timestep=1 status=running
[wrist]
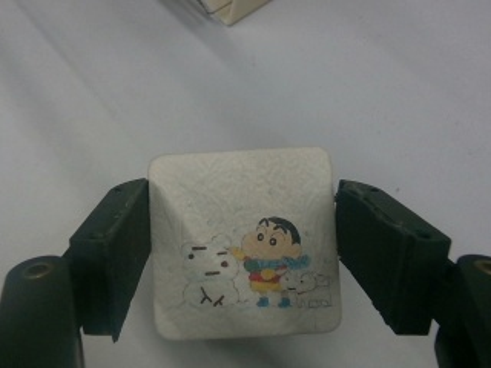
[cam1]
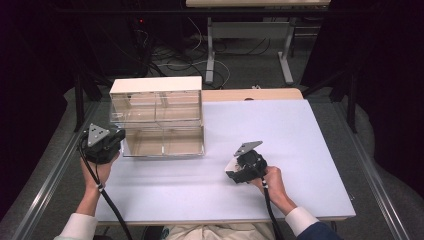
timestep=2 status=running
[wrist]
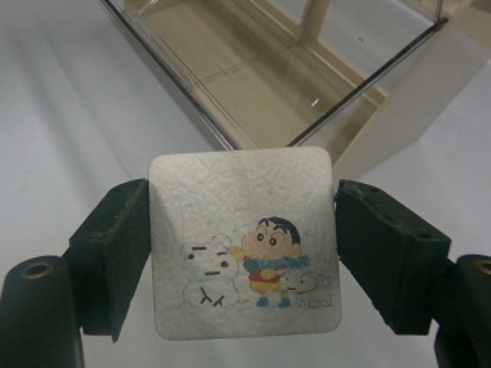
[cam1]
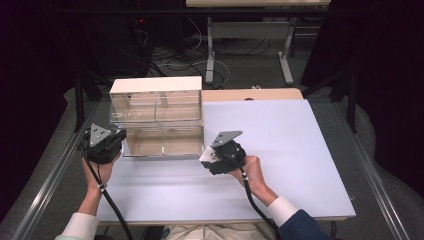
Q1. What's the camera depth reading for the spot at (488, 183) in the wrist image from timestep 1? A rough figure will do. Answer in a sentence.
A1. The spot at (488, 183) in the wrist image from timestep 1 sits 16 centimeters from the camera.

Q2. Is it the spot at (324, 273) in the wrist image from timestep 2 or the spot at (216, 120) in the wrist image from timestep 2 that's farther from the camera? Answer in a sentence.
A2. Measured from the camera, the farther of the spot at (324, 273) in the wrist image from timestep 2 and the spot at (216, 120) in the wrist image from timestep 2 is the spot at (216, 120) in the wrist image from timestep 2.

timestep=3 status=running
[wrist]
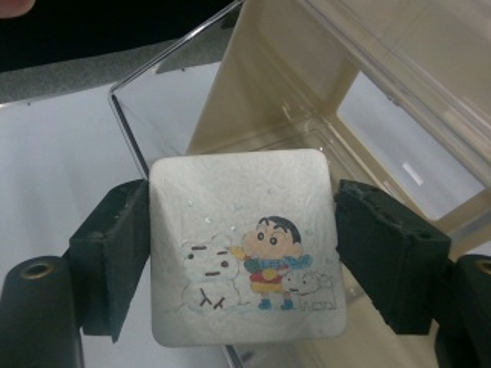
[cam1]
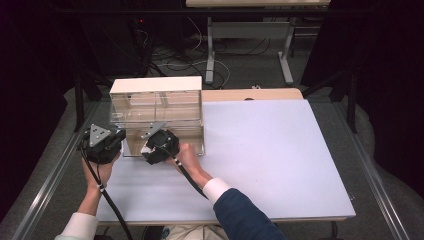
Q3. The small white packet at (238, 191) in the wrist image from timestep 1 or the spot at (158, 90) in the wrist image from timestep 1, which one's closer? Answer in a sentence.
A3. Of the two, the spot at (158, 90) in the wrist image from timestep 1 and the small white packet at (238, 191) in the wrist image from timestep 1, the one nearest the camera is the small white packet at (238, 191) in the wrist image from timestep 1.

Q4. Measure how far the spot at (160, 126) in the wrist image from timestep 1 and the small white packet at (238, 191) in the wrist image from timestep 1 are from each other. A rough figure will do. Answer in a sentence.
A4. The distance of the spot at (160, 126) in the wrist image from timestep 1 from the small white packet at (238, 191) in the wrist image from timestep 1 is about 8 centimeters.

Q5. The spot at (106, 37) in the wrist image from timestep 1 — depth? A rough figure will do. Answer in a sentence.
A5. The distance between the lens and the spot at (106, 37) in the wrist image from timestep 1 is 17 centimeters.

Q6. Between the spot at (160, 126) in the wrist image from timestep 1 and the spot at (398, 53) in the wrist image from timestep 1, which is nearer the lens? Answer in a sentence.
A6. For the spot at (398, 53) in the wrist image from timestep 1 versus the spot at (160, 126) in the wrist image from timestep 1, closer to the camera is the spot at (160, 126) in the wrist image from timestep 1.

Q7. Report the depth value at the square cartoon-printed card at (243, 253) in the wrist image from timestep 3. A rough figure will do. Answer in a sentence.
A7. From the lens, the square cartoon-printed card at (243, 253) in the wrist image from timestep 3 is about 8 centimeters away.

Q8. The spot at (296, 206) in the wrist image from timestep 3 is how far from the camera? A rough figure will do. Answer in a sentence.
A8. In camera coordinates, the spot at (296, 206) in the wrist image from timestep 3 has a depth of 9 centimeters.

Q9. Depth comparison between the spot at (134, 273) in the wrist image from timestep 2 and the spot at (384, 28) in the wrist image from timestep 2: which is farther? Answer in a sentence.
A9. Comparing the spot at (134, 273) in the wrist image from timestep 2 with the spot at (384, 28) in the wrist image from timestep 2, the object at greater depth is the spot at (384, 28) in the wrist image from timestep 2.

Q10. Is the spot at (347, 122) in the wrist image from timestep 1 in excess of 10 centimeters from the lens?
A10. yes

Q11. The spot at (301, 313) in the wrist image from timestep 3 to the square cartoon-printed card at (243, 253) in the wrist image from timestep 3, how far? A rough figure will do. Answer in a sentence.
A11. The vector from the spot at (301, 313) in the wrist image from timestep 3 to the square cartoon-printed card at (243, 253) in the wrist image from timestep 3 has a length of 2 centimeters.

